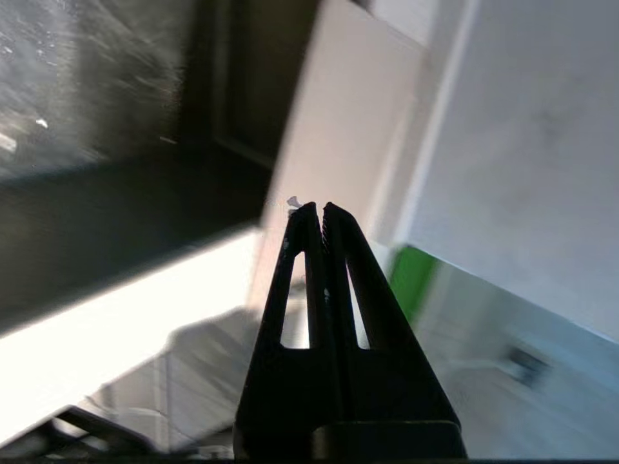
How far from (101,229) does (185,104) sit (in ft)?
0.80

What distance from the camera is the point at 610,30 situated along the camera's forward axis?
487 millimetres

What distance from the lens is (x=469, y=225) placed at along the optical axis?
25.69 inches

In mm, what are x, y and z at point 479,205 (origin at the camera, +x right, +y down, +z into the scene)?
(249, -39, 634)

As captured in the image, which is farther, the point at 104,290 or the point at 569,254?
the point at 569,254

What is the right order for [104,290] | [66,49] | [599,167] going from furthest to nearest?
[599,167]
[66,49]
[104,290]

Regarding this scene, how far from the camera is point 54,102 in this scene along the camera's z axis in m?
0.43

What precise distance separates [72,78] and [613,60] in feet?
1.98

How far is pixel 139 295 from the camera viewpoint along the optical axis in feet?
1.19

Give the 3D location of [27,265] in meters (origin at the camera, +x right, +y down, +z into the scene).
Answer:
(-0.240, 0.029, 0.340)

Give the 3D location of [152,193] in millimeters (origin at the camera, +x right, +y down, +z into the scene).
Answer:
(-181, -44, 471)

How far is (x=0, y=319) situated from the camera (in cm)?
28.9

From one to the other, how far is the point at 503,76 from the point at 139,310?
1.725 feet

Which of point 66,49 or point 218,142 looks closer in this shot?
point 66,49

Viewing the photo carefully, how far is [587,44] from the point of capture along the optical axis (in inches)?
19.74

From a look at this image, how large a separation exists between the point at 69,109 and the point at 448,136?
502 millimetres

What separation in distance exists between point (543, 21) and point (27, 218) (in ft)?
2.02

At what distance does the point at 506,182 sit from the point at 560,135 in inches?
3.43

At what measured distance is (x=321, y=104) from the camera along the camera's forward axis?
0.43m

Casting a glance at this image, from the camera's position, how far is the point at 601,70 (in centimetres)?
50.2

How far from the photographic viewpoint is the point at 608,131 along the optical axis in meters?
0.52

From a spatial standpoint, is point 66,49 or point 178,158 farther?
point 178,158

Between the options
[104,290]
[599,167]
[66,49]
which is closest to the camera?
[104,290]
